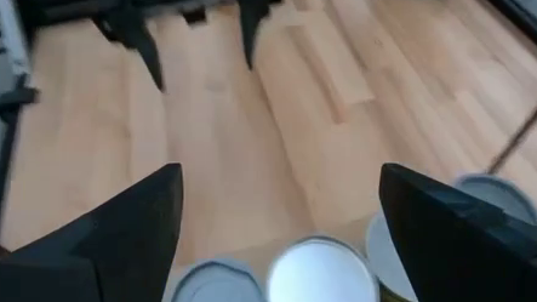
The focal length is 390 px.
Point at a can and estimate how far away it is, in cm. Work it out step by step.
Pixel: (321, 291)
Edge pixels: (267, 280), (375, 280)
Span in the image = 375 - 267 = 108 px
Real span ≈ 6.5 cm
Depth = focal length · real span / span in the image = 390 · 6.5 / 108 = 23.5 cm
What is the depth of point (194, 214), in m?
0.43
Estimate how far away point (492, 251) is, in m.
0.06
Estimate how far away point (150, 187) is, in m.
0.09
